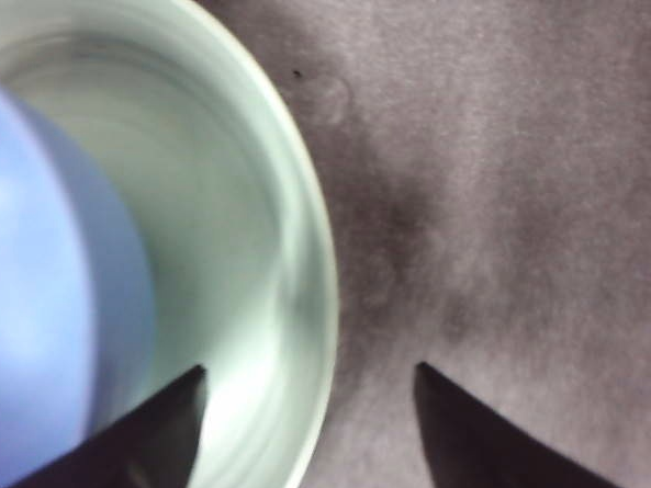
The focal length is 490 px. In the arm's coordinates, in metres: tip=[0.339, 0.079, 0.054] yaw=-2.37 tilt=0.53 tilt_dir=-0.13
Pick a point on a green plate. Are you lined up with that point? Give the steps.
Green plate: pixel (244, 218)
Where the gripper would land: (314, 379)
Offset right in the picture ≈ -0.029 m
Offset up in the picture ≈ 0.043 m
Picture right, in the arm's axes = (cos(yaw), sin(yaw)) = (cos(-2.37), sin(-2.37)) = (-0.717, -0.697)
Picture up, in the arm's axes = (-sin(yaw), cos(yaw)) = (0.697, -0.717)
Move = offset right * picture right + offset up * picture up = -0.029 * (-0.717, -0.697) + 0.043 * (0.697, -0.717) = (0.051, -0.011) m
New position = tip + move = (0.339, 0.079) + (0.051, -0.011) = (0.390, 0.068) m
Distance to move = sqrt(0.051^2 + (-0.011)^2) = 0.052 m
Lined up (within 0.02 m)? 0.052 >= 0.02, so no
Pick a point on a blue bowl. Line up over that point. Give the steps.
Blue bowl: pixel (14, 274)
Where the gripper would land: (314, 379)
Offset right in the picture ≈ -0.111 m
Offset up in the picture ≈ 0.025 m
Picture right, in the arm's axes = (cos(yaw), sin(yaw)) = (cos(-2.37), sin(-2.37)) = (-0.717, -0.697)
Picture up, in the arm's axes = (-sin(yaw), cos(yaw)) = (0.697, -0.717)
Move = offset right * picture right + offset up * picture up = -0.111 * (-0.717, -0.697) + 0.025 * (0.697, -0.717) = (0.097, 0.059) m
New position = tip + move = (0.339, 0.079) + (0.097, 0.059) = (0.436, 0.138) m
Distance to move = sqrt(0.097^2 + 0.059^2) = 0.114 m
Already lined up (within 0.02 m)? 0.114 >= 0.02, so no
